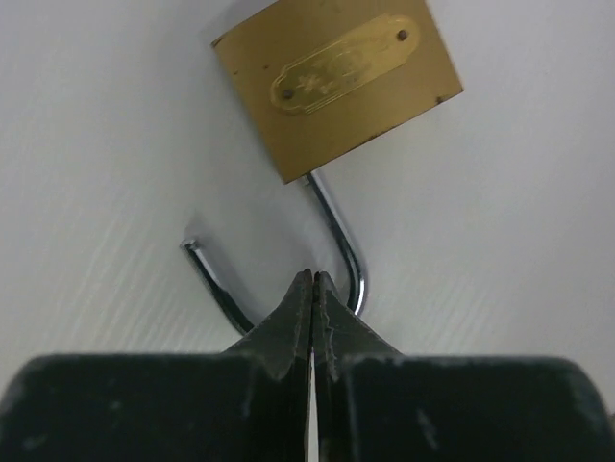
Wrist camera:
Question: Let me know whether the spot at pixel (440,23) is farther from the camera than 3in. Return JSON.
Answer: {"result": true}

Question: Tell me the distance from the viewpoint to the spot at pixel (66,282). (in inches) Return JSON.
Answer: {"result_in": 6.0}

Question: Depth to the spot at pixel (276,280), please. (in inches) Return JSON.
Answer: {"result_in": 6.1}

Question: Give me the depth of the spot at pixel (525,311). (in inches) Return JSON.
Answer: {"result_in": 6.3}

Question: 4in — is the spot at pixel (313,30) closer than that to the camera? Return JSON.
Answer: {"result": false}

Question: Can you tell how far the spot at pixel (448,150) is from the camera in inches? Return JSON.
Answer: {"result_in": 5.9}

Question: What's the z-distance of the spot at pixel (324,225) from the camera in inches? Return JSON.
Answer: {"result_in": 6.0}

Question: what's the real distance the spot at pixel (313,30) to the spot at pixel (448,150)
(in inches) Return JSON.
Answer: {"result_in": 2.5}

